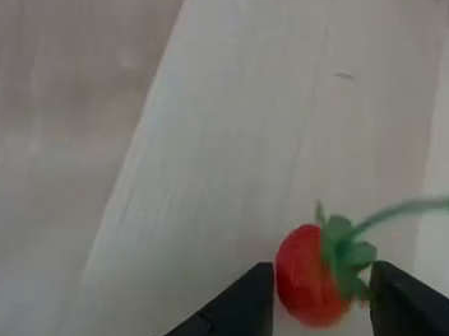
(1) Horizontal alignment with the green stem at (407, 210) requires moving which way, left or right?
Solution: right
(2) The green stem at (407, 210) — how far ahead of the fingertips along the approach axis? Report lengths in millimeters.
Solution: 32
(3) The small red berry at (305, 280) sideways from the fingers: how far? Report lengths in millimeters.
Solution: 4 left
(4) How much up-down offset separates the green stem at (407, 210) from the TCP's approach line in the tool frame? Report lengths in millimeters.
Solution: 8 up
